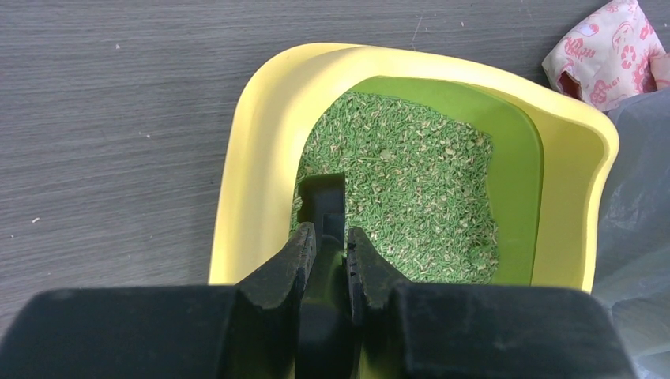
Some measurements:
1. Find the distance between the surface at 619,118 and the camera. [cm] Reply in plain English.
In this image, the depth of the surface at 619,118 is roughly 26.6 cm.
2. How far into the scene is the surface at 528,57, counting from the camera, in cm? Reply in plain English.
From the viewpoint of this photo, the surface at 528,57 is 39.9 cm away.
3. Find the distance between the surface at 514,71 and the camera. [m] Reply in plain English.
The surface at 514,71 is at a depth of 0.394 m.
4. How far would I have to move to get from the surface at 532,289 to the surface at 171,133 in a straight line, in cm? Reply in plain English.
From the surface at 532,289 to the surface at 171,133 it is 29.8 cm.
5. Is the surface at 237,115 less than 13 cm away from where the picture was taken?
Nope.
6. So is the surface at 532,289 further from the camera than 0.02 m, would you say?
Yep.
